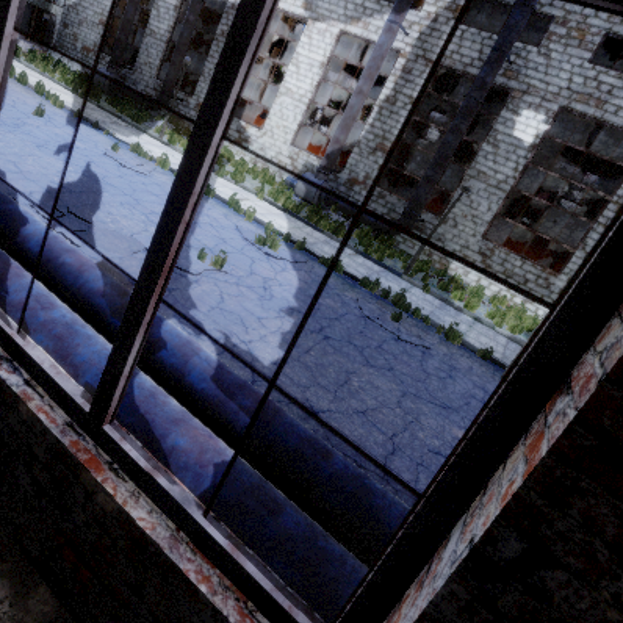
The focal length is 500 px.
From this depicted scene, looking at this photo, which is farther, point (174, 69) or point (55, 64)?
point (55, 64)

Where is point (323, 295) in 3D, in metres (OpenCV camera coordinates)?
(0.20, -0.40, 11.53)

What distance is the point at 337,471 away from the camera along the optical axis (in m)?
3.94

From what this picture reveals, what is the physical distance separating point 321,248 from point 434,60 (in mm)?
9712

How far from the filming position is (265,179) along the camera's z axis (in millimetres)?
21362

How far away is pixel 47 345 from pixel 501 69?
1948cm

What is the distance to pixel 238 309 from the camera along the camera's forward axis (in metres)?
8.77

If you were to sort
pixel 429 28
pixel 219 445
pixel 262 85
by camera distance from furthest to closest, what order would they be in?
pixel 262 85 → pixel 429 28 → pixel 219 445

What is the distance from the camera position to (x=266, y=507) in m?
3.25

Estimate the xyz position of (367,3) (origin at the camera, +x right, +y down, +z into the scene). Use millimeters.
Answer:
(2210, -12541, 19884)

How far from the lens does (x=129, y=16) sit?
76.3 feet

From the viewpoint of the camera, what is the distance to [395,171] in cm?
3429

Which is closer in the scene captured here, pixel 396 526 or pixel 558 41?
pixel 396 526

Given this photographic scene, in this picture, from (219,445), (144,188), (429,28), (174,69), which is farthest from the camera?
(174,69)

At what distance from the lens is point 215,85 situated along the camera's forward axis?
1.62 metres

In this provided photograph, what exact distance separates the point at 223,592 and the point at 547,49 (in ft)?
68.0

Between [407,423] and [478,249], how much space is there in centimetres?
1346

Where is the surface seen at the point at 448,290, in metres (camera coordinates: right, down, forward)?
(4.42, -0.77, 17.52)

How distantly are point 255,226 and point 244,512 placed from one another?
11740 mm

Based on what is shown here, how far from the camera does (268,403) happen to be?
4.24 meters

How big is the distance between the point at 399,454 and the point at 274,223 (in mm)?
9892

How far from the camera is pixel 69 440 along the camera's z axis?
2.09 metres

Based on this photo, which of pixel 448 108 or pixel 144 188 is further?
pixel 448 108
